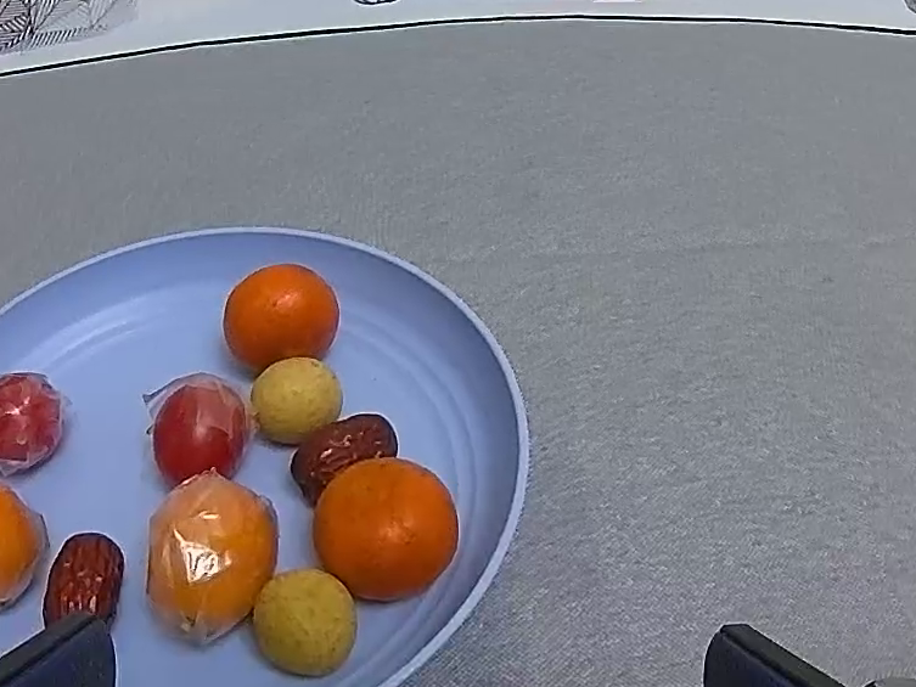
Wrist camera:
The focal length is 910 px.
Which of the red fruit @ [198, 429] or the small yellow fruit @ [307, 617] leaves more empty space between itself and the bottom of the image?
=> the red fruit
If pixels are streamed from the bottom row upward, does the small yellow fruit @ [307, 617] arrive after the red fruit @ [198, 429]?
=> no
